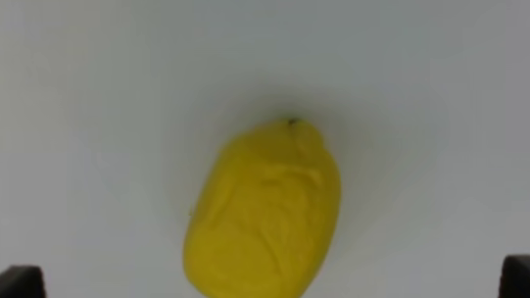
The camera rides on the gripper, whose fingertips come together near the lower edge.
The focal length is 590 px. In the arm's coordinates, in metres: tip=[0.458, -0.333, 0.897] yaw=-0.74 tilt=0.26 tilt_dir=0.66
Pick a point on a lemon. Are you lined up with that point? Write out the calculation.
Lemon: at (264, 216)
Where the gripper would land: (252, 177)
Error right in the image ≈ 0.004 m
Error up in the image ≈ -0.015 m
Image right, in the arm's axes = (cos(yaw), sin(yaw)) = (cos(-0.74), sin(-0.74)) = (0.738, -0.674)
Image up, in the arm's axes = (-sin(yaw), cos(yaw)) = (0.674, 0.738)
Move = error right × image right + error up × image up = 0.004 × (0.738, -0.674) + (-0.015) × (0.674, 0.738) = (-0.007, -0.014) m
Goal = tip + move = (0.458, -0.333) + (-0.007, -0.014) = (0.451, -0.347) m
Length of the move = √((-0.007)² + (-0.014)²) = 0.016 m
Lined up (within 0.02 m)? 0.016 < 0.02, so yes
